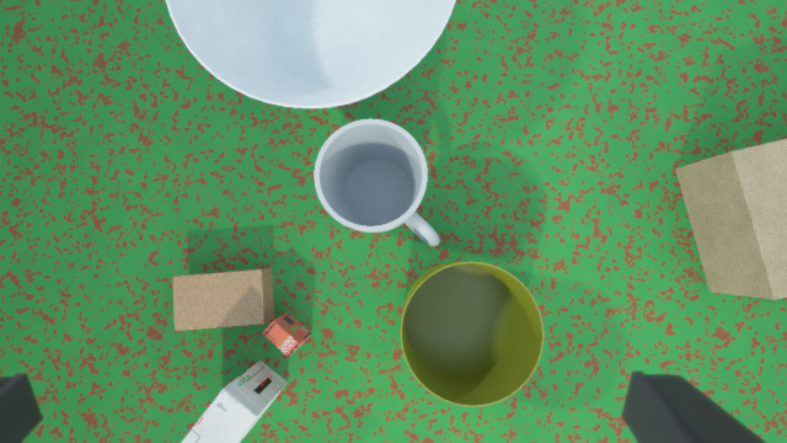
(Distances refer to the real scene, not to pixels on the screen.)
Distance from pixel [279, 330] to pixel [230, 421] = 79 mm
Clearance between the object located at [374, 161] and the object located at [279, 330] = 105 mm
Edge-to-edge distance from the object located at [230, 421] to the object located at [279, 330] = 36 mm
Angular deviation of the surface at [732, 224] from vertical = 0 degrees
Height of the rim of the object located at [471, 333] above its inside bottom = 81 mm
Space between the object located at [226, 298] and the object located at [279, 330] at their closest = 6 mm
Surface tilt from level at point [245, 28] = 60 degrees
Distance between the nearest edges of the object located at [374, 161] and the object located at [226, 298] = 88 mm
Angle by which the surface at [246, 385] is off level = 90 degrees
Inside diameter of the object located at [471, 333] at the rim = 111 mm
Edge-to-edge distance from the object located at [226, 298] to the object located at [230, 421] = 39 mm
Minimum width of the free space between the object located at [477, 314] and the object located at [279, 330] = 88 mm
